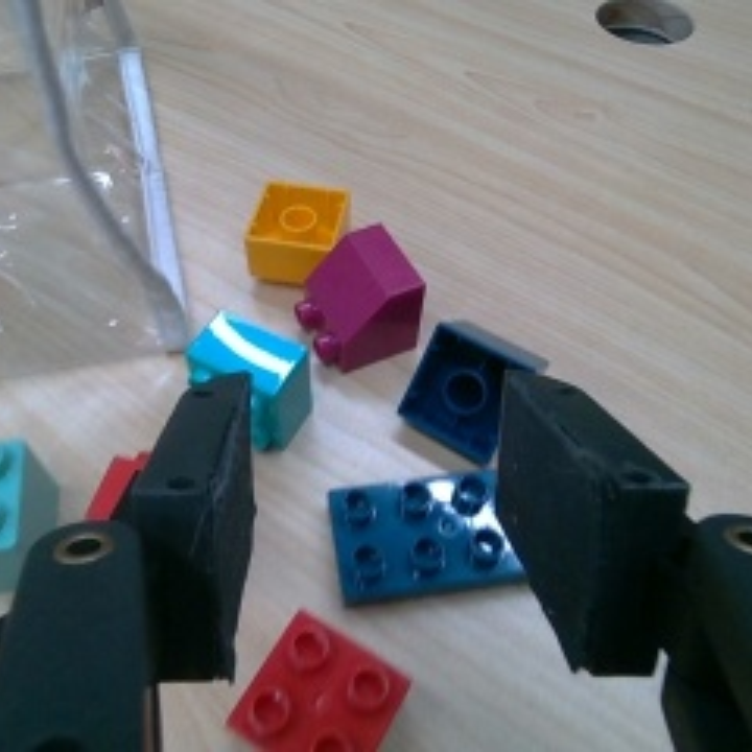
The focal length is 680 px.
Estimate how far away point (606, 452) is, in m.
0.077
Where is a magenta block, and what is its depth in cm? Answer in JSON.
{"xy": [358, 308], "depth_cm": 21.5}
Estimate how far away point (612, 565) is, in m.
0.073
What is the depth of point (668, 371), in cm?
22.7
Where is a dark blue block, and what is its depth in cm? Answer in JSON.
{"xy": [418, 534], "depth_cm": 18.5}
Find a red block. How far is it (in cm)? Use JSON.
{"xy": [321, 700], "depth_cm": 15.4}
